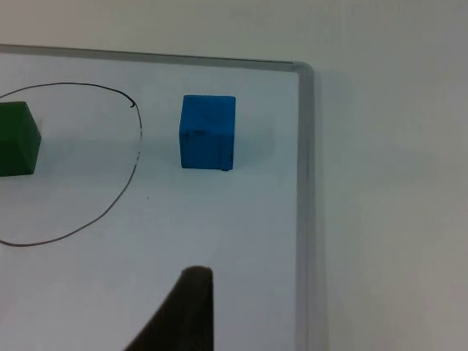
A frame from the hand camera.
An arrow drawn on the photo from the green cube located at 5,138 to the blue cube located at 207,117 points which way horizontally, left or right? right
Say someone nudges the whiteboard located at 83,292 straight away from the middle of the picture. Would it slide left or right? left
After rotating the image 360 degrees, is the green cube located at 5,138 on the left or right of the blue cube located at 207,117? left
